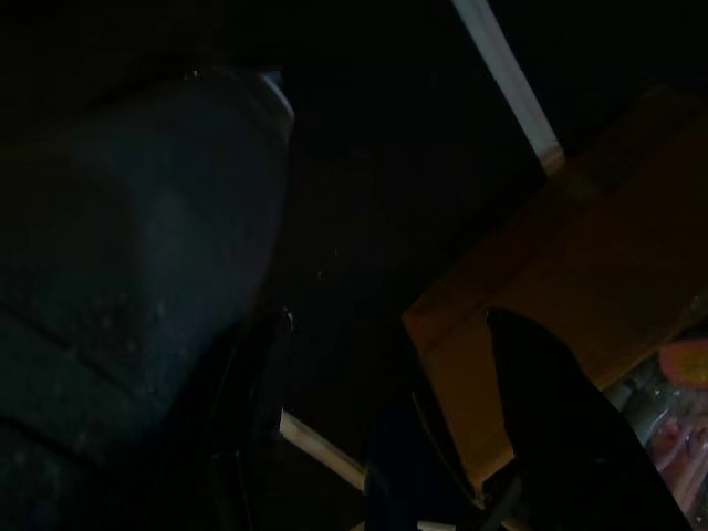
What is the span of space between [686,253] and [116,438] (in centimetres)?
47.1

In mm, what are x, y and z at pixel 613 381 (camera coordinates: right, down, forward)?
(240, 113, 413)

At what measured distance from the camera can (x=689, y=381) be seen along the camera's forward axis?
386 mm

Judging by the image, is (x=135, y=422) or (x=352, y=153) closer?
(x=135, y=422)

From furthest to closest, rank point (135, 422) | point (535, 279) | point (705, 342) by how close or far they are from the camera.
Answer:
point (535, 279), point (705, 342), point (135, 422)

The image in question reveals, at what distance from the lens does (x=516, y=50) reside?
1.910ft

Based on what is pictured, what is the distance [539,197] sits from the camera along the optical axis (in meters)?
0.65

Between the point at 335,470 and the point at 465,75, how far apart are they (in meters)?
0.68

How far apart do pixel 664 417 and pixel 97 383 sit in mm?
481

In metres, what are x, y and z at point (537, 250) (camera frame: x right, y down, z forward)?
(0.234, -0.011, 0.573)

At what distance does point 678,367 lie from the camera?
38.9 cm

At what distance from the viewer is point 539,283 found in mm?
529

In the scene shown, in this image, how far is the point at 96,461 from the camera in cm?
6.8

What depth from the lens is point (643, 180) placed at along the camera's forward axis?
1.631ft

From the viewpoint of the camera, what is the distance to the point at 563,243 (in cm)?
54.1

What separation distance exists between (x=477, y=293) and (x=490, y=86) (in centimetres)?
27.0

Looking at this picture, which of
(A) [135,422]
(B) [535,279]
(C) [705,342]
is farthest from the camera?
(B) [535,279]

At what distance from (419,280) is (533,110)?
28.8 centimetres

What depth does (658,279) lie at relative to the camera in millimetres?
411

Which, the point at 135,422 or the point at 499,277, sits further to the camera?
the point at 499,277

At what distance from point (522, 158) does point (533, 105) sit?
0.07 m

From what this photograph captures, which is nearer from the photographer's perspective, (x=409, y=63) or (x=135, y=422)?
(x=135, y=422)

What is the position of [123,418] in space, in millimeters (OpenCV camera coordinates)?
(-38, 26, 74)
